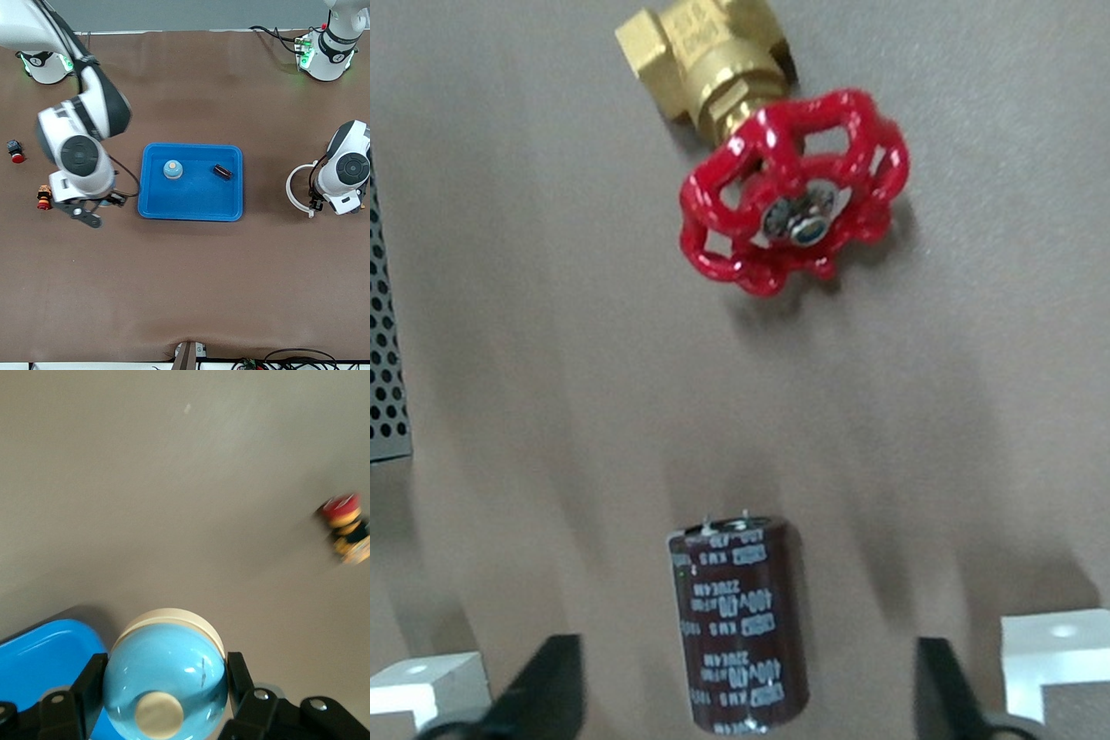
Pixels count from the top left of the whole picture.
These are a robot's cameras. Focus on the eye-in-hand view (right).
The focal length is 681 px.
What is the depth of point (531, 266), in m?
0.189
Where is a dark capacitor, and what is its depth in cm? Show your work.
Pixel: (734, 622)
Endpoints: (681, 633), (799, 617)
Apparent span = sqrt((799 - 681)^2 + (633 - 617)^2) = 119 px
Physical span: about 2.8 cm
Depth = focal length * physical span / apparent span = 681 * 2.8 / 119 = 16.0 cm
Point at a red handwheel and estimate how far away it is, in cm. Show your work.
Pixel: (796, 191)
Endpoints: (707, 278), (880, 115)
Apparent span = sqrt((880 - 707)^2 + (278 - 115)^2) = 238 px
Physical span: about 4.8 cm
Depth = focal length * physical span / apparent span = 681 * 4.8 / 238 = 13.7 cm
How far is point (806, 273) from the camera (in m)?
0.171
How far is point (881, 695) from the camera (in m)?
0.175
